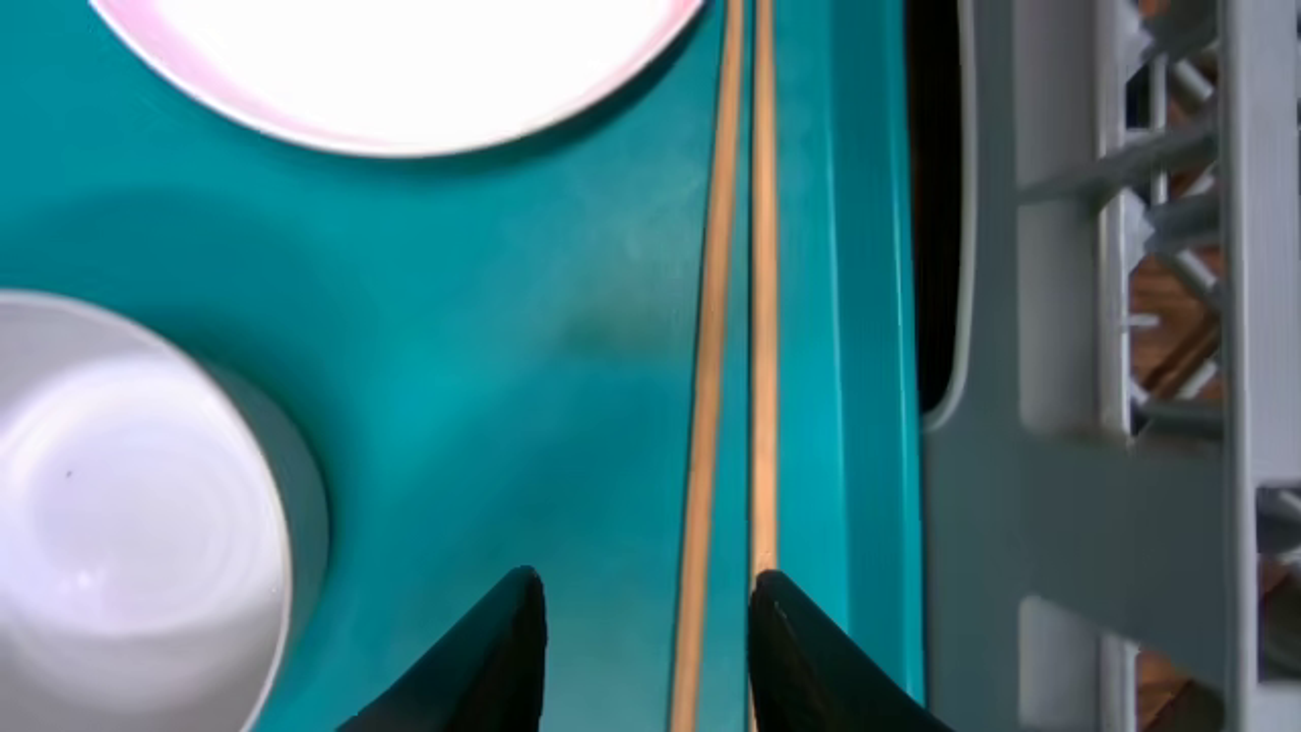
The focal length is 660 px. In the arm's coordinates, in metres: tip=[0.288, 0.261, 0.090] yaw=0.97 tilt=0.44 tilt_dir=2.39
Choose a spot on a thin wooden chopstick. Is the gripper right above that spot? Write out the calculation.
Thin wooden chopstick: pixel (712, 328)
Where the gripper would land: (622, 487)
Offset right in the image ≈ 0.025 m
Offset up in the image ≈ 0.045 m
Image right, in the arm's axes = (cos(yaw), sin(yaw)) = (cos(0.97), sin(0.97)) = (0.565, 0.825)
Image up, in the arm's axes = (-sin(yaw), cos(yaw)) = (-0.825, 0.565)
Move = offset right * image right + offset up * image up = 0.025 * (0.565, 0.825) + 0.045 * (-0.825, 0.565) = (-0.023, 0.046) m
Goal = tip + move = (0.288, 0.261) + (-0.023, 0.046) = (0.265, 0.307) m
Length of the move = sqrt((-0.023)^2 + 0.046^2) = 0.051 m
Lined up (within 0.02 m)? 0.051 >= 0.02, so no
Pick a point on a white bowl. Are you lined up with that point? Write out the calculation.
White bowl: pixel (159, 480)
Where the gripper would land: (622, 487)
Offset right in the image ≈ -0.127 m
Offset up in the image ≈ 0.001 m
Image right, in the arm's axes = (cos(yaw), sin(yaw)) = (cos(0.97), sin(0.97)) = (0.565, 0.825)
Image up, in the arm's axes = (-sin(yaw), cos(yaw)) = (-0.825, 0.565)
Move = offset right * image right + offset up * image up = -0.127 * (0.565, 0.825) + 0.001 * (-0.825, 0.565) = (-0.073, -0.104) m
Goal = tip + move = (0.288, 0.261) + (-0.073, -0.104) = (0.215, 0.157) m
Length of the move = sqrt((-0.073)^2 + (-0.104)^2) = 0.127 m
Lined up (within 0.02 m)? 0.127 >= 0.02, so no
